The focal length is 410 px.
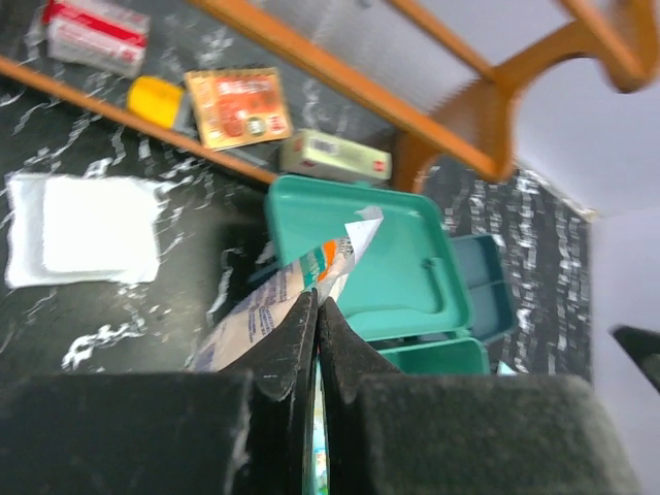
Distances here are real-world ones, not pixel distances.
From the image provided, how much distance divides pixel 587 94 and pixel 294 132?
19.28 inches

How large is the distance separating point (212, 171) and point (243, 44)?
0.164 m

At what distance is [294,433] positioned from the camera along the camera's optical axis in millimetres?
55

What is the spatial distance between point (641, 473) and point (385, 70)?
0.821 metres

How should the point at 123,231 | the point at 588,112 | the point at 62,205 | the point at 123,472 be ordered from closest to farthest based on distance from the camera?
1. the point at 123,472
2. the point at 62,205
3. the point at 123,231
4. the point at 588,112

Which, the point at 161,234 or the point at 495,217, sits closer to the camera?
the point at 161,234

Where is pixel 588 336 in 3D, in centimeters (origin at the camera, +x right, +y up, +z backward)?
(53.1, -17.2, -79.9)

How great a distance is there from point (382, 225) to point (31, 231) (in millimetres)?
320

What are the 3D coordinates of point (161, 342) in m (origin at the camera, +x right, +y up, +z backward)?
(-0.144, -0.083, -0.360)

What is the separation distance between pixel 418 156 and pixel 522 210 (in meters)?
0.323

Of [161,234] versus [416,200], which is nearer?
[161,234]

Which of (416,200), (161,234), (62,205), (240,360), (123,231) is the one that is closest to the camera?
(240,360)

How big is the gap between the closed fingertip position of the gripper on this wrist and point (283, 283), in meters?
0.023

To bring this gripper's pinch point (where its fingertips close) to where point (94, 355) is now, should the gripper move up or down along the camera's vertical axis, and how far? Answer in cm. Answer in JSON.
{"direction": "down", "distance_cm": 6.7}

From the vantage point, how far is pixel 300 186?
38.2cm

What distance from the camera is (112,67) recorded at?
365mm

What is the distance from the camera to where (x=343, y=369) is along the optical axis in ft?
0.258

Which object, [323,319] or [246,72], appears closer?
[323,319]

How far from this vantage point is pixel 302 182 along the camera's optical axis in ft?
1.242

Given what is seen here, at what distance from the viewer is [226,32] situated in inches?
17.93

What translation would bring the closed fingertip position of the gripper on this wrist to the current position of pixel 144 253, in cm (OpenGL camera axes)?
(-15.7, 1.7, -21.0)

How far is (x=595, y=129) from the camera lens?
2.280ft

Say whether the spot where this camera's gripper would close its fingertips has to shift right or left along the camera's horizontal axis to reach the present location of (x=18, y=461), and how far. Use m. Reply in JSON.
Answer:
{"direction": "left", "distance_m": 0.020}

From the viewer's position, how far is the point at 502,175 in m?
0.419

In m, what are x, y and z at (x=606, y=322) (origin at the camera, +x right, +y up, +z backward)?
(0.596, -0.150, -0.837)

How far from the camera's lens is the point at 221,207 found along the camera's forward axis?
416mm

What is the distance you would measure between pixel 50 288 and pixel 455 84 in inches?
17.10
